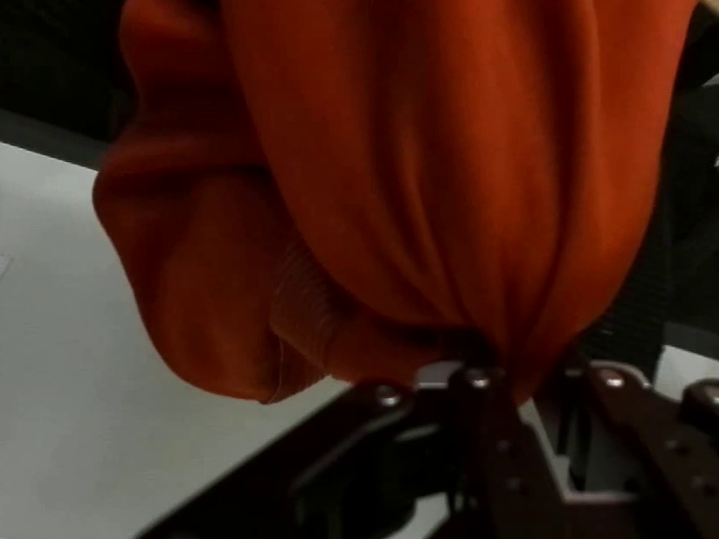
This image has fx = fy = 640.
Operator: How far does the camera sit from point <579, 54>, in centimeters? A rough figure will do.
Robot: 13 cm
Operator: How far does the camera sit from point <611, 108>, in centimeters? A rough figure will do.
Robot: 13 cm
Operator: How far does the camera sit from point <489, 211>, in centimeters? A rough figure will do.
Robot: 13 cm
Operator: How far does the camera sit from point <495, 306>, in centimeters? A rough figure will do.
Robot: 14 cm
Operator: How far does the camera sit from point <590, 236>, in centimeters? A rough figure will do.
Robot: 13 cm
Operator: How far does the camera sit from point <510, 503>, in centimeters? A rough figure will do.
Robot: 8 cm
